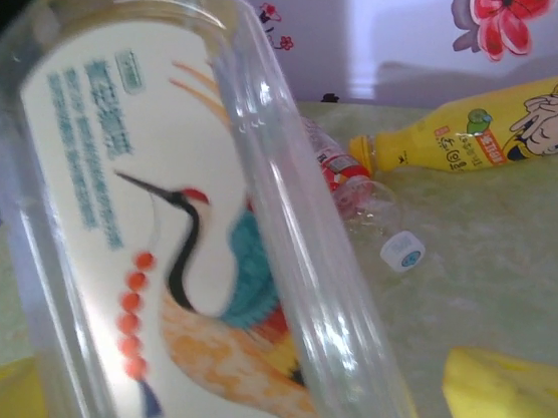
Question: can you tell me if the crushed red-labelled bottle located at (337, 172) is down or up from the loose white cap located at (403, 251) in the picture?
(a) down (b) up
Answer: b

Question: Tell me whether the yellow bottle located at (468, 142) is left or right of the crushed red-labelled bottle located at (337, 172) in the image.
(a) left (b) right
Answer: b

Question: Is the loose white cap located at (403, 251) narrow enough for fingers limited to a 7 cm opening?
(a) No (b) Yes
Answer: b

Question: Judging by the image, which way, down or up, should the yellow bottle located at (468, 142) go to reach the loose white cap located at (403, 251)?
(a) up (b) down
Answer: b

